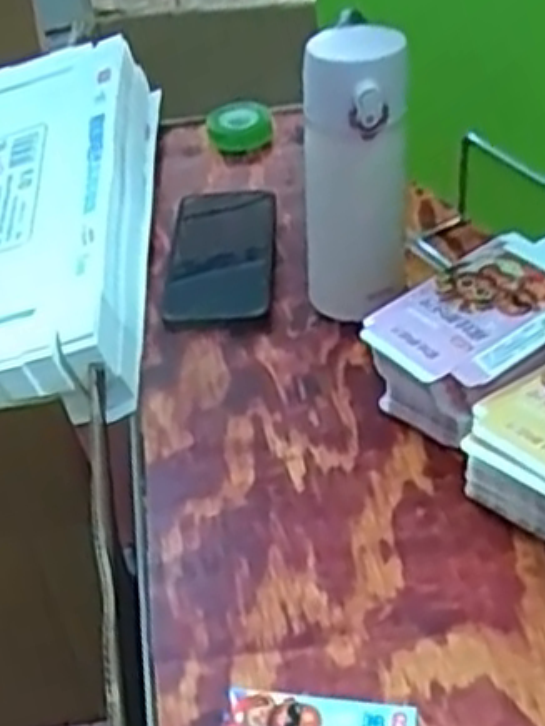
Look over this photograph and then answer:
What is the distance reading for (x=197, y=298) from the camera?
792mm

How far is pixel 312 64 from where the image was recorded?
666 mm

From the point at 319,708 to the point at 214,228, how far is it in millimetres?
448

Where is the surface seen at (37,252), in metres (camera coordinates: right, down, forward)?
(-0.170, -0.079, 0.784)

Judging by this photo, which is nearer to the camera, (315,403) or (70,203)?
(315,403)

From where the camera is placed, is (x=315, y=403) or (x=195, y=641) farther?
(x=315, y=403)

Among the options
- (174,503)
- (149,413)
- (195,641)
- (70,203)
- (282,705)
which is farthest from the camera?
(70,203)

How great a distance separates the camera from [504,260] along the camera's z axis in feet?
2.260

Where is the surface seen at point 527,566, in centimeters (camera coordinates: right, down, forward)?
(14.1, 11.3, 59.1)

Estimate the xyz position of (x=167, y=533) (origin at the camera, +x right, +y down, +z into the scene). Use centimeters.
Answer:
(-6.2, 10.1, 62.9)

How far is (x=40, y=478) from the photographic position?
0.705 meters

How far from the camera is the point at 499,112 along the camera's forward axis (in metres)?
1.103

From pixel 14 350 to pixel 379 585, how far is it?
28.1 cm

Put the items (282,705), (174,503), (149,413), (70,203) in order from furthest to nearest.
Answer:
(70,203), (149,413), (174,503), (282,705)

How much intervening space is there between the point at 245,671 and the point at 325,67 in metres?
0.359

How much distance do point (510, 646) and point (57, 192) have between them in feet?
1.590

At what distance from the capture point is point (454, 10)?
0.992m

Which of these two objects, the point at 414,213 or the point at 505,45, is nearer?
the point at 414,213

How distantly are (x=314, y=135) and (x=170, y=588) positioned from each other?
29.5 cm

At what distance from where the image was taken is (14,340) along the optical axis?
70.0 cm

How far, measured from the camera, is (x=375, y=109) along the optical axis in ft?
2.127

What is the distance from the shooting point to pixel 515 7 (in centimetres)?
99.7

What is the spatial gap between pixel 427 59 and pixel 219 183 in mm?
256
